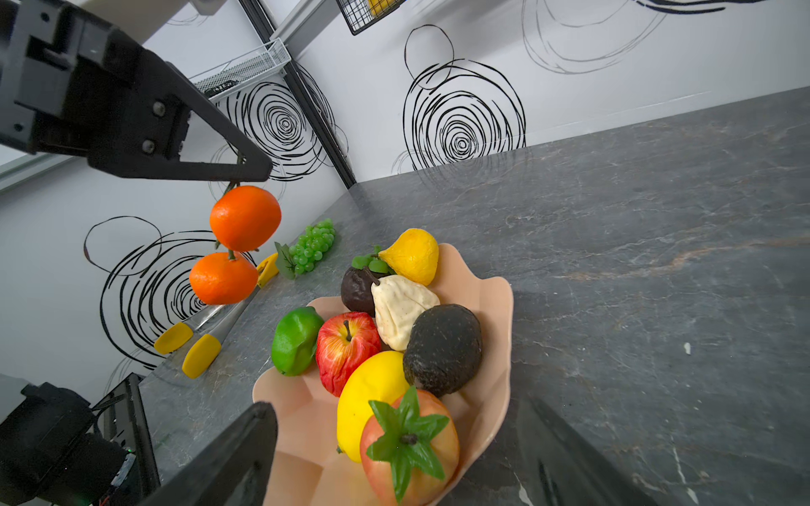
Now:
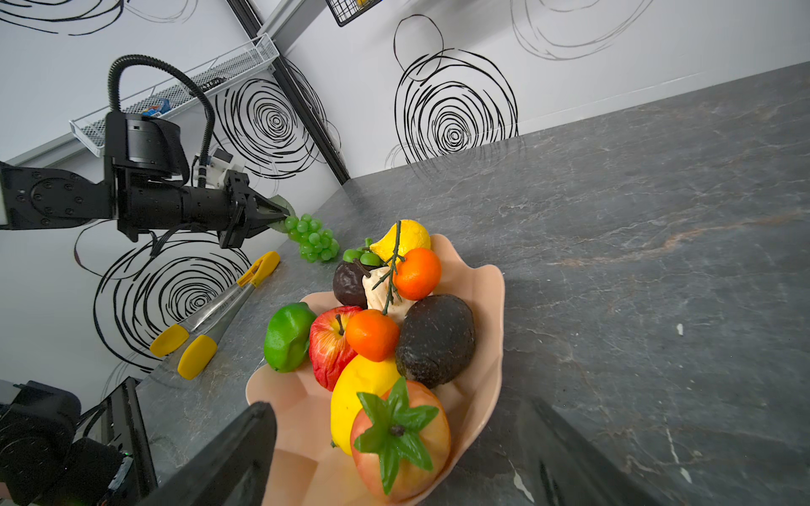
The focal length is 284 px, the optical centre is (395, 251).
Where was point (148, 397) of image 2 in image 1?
[151, 394]
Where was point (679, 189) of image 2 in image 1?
[687, 207]
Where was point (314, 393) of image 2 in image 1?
[319, 397]
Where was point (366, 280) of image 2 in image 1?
[375, 287]
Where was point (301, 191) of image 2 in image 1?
[307, 194]
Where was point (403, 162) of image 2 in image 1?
[409, 168]
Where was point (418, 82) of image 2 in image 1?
[427, 91]
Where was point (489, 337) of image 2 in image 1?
[496, 349]
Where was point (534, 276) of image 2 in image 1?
[541, 288]
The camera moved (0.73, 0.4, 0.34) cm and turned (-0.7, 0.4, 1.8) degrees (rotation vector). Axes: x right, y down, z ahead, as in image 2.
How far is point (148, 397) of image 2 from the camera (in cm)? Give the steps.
Same point in image 1: (151, 394)
Lens distortion: small, but non-square pixels can throw off triangulation
Estimated depth ≈ 50.2 cm
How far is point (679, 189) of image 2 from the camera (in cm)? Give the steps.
Same point in image 1: (687, 207)
Lens distortion: small
Without the rotation = (687, 207) rotated by (0.7, -0.4, -1.8) degrees = (682, 195)
Parallax in y = 195 - 189 = 6 px, too small to triangulate
Estimated depth ≈ 28.5 cm
